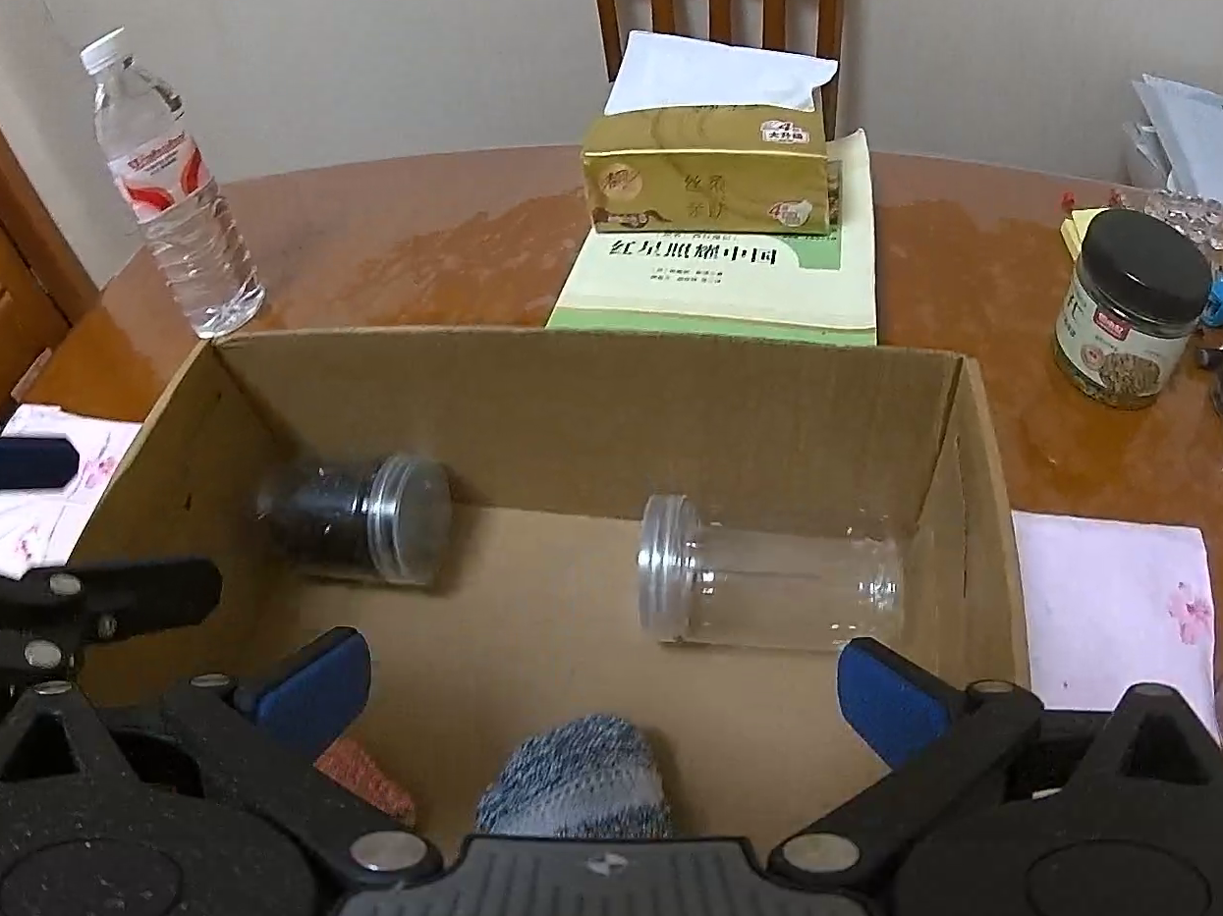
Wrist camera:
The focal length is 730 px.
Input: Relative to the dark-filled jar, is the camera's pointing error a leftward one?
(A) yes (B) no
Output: B
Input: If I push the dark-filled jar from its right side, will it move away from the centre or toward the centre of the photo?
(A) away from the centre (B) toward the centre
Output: A
